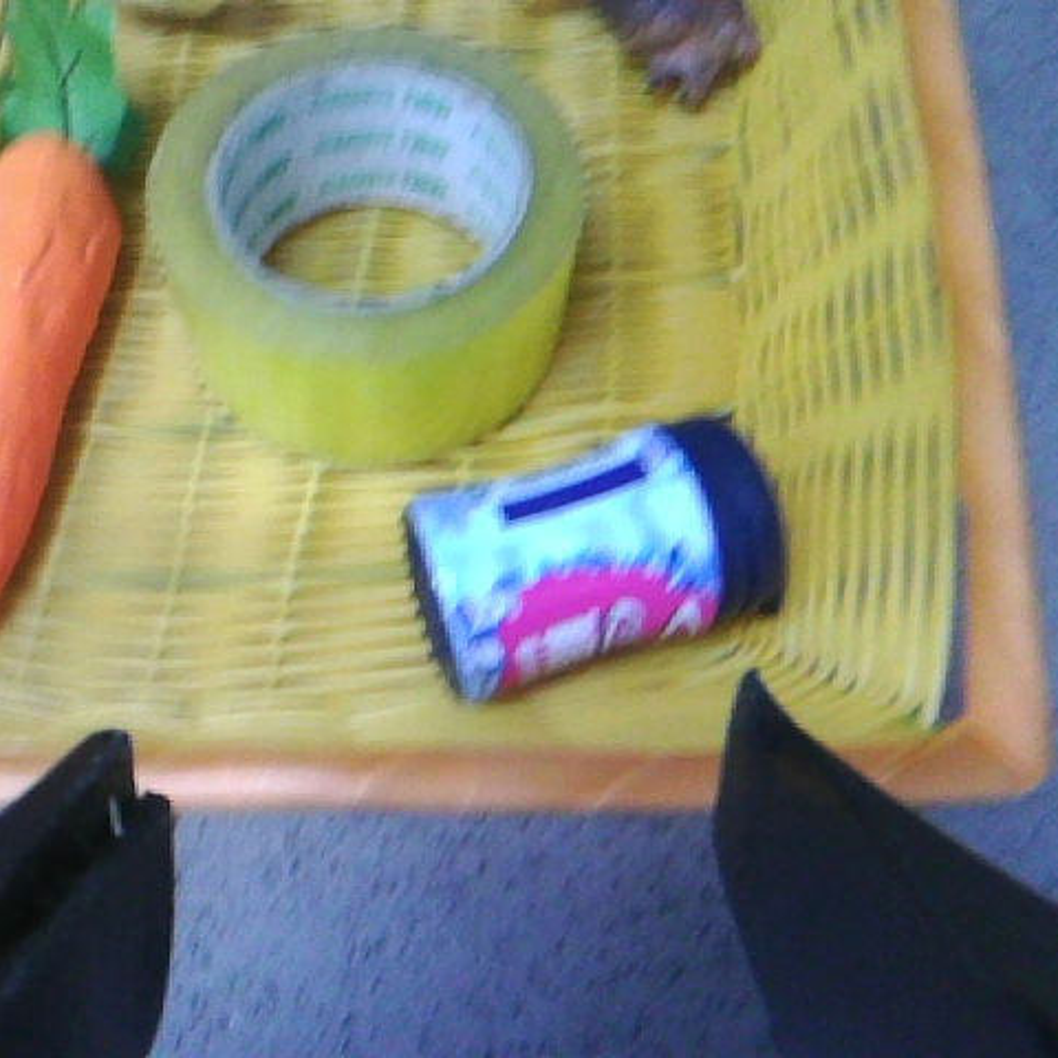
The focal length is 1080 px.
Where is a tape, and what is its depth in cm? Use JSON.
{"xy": [325, 122], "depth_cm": 30.6}
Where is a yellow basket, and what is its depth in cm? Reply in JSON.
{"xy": [785, 254], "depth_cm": 29.9}
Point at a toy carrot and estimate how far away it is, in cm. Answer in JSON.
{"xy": [47, 221], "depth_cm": 29.7}
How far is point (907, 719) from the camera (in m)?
0.215
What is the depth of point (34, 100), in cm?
32.6
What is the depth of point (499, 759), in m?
0.201
